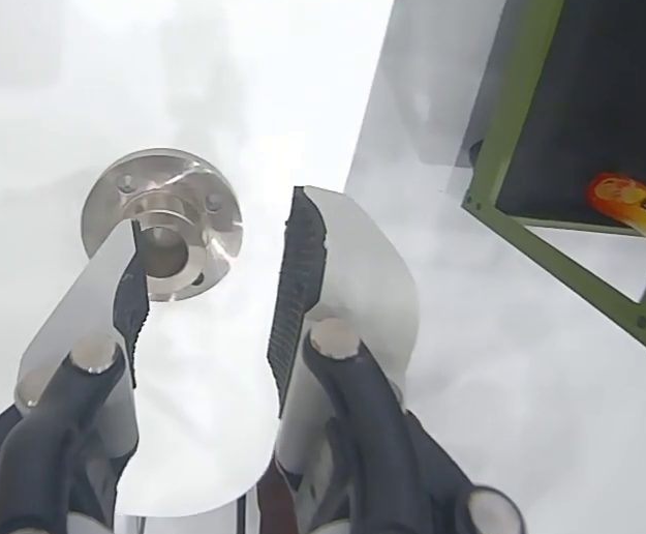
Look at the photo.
Say how far the round metal flange at (183, 193) is from the orange can at (636, 201). (Unit: mm)
=> 744
What's the camera's distance to the round metal flange at (183, 193), in mm?
=> 156
Does the orange can at (636, 201) sit beyond the 2000mm mark from the camera? (yes/no)
=> no
Figure out whether the point at (219, 208) or the point at (155, 21) is nearer the camera.
=> point at (155, 21)
I want to know how far the point at (470, 501) is from the camera. (Unit: mm)
=> 76
the point at (477, 359) further from lens than the point at (178, 25)
(yes/no)
=> yes
How far is the point at (606, 262) from me, looking through this camera, in mm?
=> 1022
